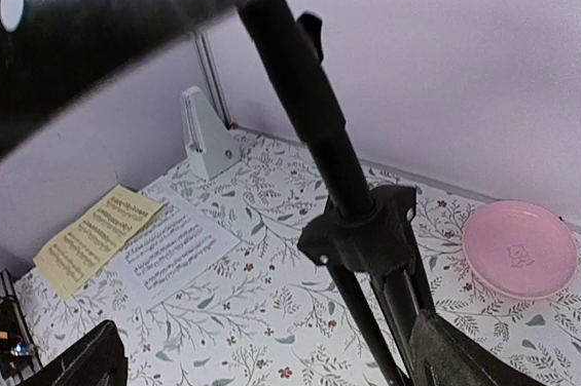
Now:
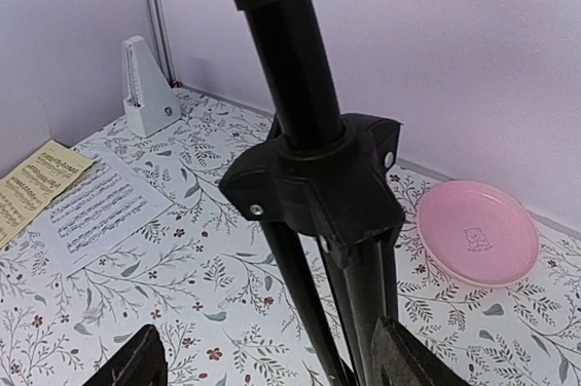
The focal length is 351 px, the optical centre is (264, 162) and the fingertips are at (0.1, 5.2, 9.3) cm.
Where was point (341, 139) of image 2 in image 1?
[373, 210]
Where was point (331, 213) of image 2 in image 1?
[369, 257]
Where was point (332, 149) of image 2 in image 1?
[367, 218]
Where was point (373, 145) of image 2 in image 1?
[395, 209]
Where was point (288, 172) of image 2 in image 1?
[342, 235]
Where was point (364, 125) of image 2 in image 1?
[389, 197]
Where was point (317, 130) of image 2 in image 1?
[357, 208]
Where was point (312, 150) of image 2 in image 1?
[355, 219]
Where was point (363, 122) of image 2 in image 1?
[388, 194]
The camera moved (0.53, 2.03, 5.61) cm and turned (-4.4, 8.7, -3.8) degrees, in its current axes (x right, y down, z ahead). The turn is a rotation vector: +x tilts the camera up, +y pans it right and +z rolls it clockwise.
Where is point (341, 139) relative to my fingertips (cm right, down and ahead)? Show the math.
In image 1: (373, 210)
Lens distortion: too large to triangulate
Depth ~ 10.1 cm
Right of the camera = (x - centre x) * depth / focal length = (341 - 264) * 10.1 / 351 = 2.2 cm
Down from the camera = (y - centre y) * depth / focal length = (139 - 162) * 10.1 / 351 = -0.7 cm
Offset = (right, down, depth) - fingertips = (2.2, -0.7, 10.1) - (0.1, 5.2, 9.3) = (2.1, -5.9, 0.8) cm
Is that point where the fingertips would close? no
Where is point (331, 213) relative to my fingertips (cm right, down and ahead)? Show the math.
In image 1: (369, 257)
Lens distortion: too large to triangulate
Depth ~ 8.8 cm
Right of the camera = (x - centre x) * depth / focal length = (331 - 264) * 8.8 / 351 = 1.7 cm
Down from the camera = (y - centre y) * depth / focal length = (213 - 162) * 8.8 / 351 = 1.3 cm
Offset = (right, down, depth) - fingertips = (1.7, 1.3, 8.8) - (0.1, 5.2, 9.3) = (1.6, -3.9, -0.5) cm
Is that point where the fingertips would close? no
